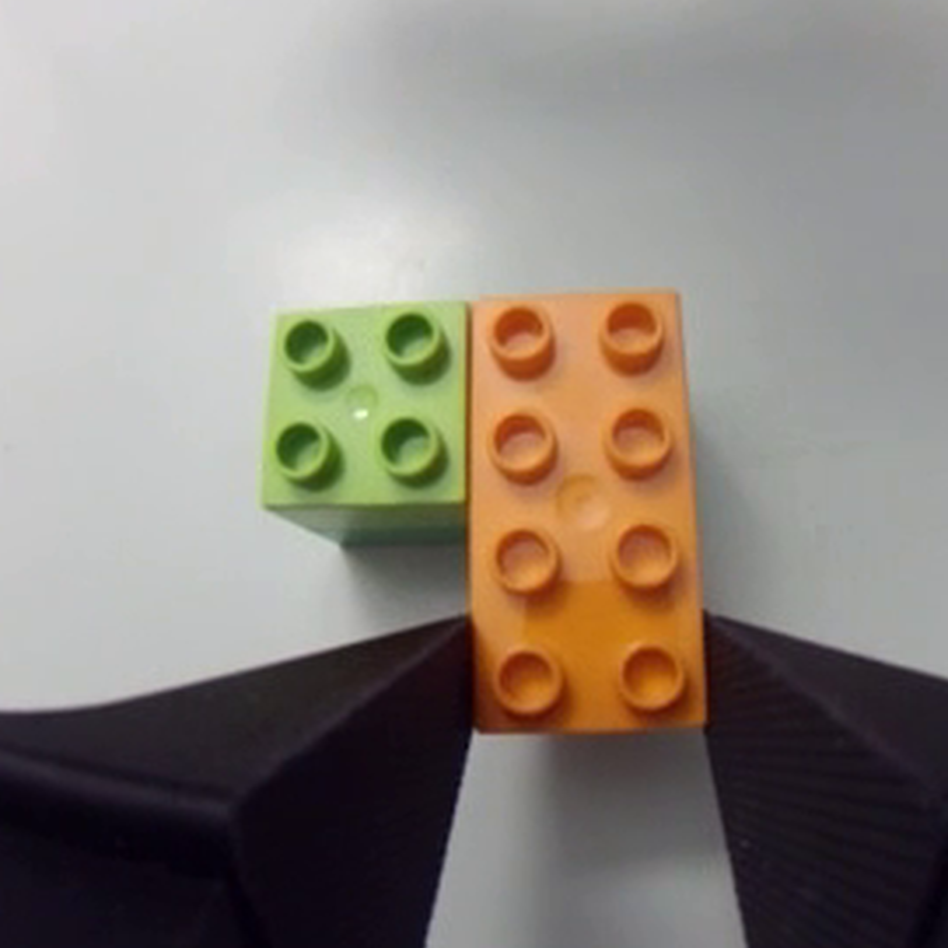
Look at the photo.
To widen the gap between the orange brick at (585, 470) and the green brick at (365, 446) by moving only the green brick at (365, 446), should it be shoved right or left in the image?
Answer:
left
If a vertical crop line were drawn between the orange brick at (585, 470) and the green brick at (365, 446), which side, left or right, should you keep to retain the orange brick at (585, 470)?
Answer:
right
